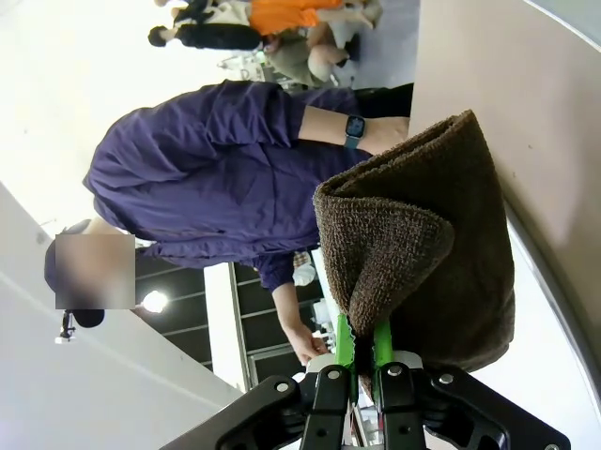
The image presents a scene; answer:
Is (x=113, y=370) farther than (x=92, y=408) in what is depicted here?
Yes

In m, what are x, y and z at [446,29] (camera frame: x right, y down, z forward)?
(0.136, -0.186, 0.249)

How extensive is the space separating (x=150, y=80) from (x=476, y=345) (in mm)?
3511

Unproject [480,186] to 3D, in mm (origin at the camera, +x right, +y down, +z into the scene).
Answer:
(69, -18, 114)

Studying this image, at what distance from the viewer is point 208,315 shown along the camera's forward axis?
606.7 centimetres

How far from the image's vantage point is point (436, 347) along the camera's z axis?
0.134 m

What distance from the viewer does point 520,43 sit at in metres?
0.169

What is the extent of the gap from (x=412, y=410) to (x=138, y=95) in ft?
11.853

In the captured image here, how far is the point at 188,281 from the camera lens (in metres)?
6.162

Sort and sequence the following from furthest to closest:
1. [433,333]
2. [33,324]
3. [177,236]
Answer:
[33,324] > [177,236] > [433,333]

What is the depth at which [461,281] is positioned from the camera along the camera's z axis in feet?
0.416

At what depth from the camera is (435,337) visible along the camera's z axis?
13.3cm

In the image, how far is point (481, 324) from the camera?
134 millimetres

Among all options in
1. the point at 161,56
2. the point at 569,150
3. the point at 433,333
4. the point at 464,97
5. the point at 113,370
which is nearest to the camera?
the point at 433,333

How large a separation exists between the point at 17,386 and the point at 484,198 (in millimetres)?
2160

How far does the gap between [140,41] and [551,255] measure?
3.408 meters

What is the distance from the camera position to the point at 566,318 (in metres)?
0.170

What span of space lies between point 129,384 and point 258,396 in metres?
2.976

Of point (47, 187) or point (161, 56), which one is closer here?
point (161, 56)

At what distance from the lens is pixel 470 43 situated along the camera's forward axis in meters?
0.225

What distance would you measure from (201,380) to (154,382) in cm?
129.7

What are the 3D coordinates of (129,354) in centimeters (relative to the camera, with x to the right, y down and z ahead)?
(-144.8, 103.9, 262.1)

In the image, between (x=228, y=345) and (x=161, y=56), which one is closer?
(x=161, y=56)
